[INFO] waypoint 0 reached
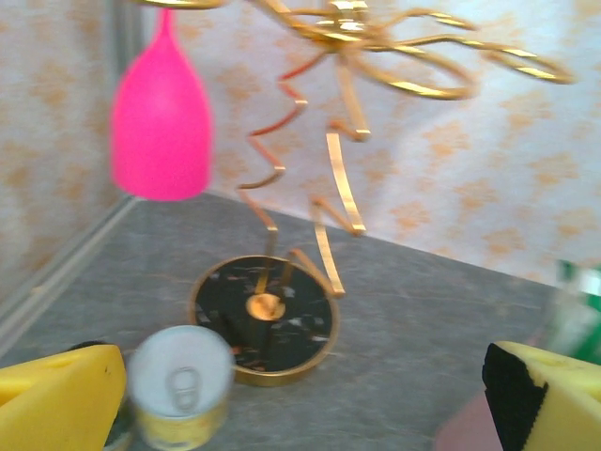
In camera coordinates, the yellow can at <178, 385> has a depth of 26.8 centimetres.
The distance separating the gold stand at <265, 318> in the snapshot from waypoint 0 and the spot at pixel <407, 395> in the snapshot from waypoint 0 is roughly 16.1 centimetres.
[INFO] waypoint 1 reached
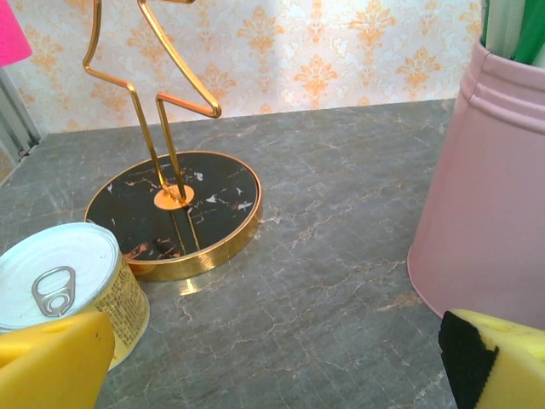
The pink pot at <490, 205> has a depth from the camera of 15.9 centimetres.
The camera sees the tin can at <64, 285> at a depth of 18.0 centimetres.
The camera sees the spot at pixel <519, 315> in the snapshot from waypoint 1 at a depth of 18.2 centimetres.
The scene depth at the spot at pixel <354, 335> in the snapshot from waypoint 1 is 21.2 centimetres.
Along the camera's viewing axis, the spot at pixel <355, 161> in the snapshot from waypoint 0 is 52.3 centimetres out.
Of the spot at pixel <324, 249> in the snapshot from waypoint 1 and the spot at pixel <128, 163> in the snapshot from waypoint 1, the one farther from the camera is the spot at pixel <128, 163> in the snapshot from waypoint 1.
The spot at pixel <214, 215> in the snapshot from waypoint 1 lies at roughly 27.8 centimetres from the camera.
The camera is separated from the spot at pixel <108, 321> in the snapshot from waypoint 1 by 9.6 centimetres.
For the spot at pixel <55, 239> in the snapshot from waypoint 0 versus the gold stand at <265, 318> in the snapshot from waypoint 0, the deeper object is the spot at pixel <55, 239> in the snapshot from waypoint 0.
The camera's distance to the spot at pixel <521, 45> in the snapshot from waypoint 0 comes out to 40.7 centimetres.
